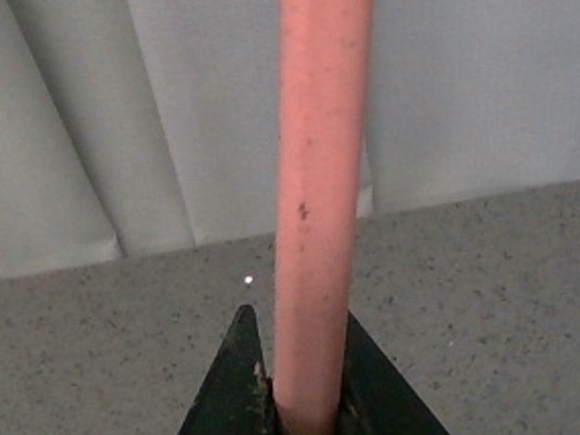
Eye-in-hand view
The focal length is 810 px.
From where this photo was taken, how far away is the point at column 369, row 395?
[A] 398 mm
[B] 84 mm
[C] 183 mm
B
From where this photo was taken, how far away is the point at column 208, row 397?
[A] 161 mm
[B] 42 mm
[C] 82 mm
C
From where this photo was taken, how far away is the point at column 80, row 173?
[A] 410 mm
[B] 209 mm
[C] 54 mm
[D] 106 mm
A
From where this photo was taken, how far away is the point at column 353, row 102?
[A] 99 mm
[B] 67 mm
B
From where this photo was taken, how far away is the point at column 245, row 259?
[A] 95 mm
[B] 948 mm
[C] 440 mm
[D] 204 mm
C
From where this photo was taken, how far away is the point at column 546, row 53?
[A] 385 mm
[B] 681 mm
A
